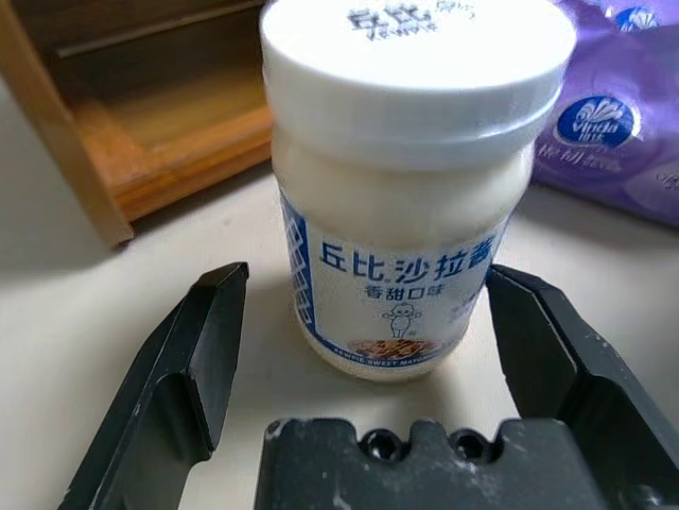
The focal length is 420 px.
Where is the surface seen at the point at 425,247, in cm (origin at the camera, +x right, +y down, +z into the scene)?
(1.6, -0.2, 8.0)

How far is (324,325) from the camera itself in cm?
10.9

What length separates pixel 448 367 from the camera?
0.13 m

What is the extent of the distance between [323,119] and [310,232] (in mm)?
27

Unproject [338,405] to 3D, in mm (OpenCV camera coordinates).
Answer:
(0, 42, 120)

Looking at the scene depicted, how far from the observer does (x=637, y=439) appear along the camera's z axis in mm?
64

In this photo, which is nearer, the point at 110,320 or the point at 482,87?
the point at 482,87

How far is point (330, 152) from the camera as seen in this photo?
7.0cm

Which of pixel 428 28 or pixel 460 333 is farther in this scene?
pixel 460 333

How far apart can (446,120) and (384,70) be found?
0.01m

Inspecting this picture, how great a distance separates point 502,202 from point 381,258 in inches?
1.00

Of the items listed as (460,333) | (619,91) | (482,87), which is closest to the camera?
(482,87)

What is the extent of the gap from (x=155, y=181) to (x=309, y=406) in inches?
3.93

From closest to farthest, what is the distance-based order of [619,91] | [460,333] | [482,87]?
[482,87], [460,333], [619,91]

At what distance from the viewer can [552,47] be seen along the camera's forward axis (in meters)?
0.07

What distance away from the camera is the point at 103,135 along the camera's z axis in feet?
0.55

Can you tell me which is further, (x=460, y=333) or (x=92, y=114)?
(x=92, y=114)

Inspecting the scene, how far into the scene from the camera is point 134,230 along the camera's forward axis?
0.17 m

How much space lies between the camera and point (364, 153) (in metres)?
0.07

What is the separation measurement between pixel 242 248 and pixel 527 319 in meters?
0.11

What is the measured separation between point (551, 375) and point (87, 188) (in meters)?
0.14

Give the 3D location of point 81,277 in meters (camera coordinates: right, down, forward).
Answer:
(-0.096, 0.007, 0.153)

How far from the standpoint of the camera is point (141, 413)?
0.06 metres
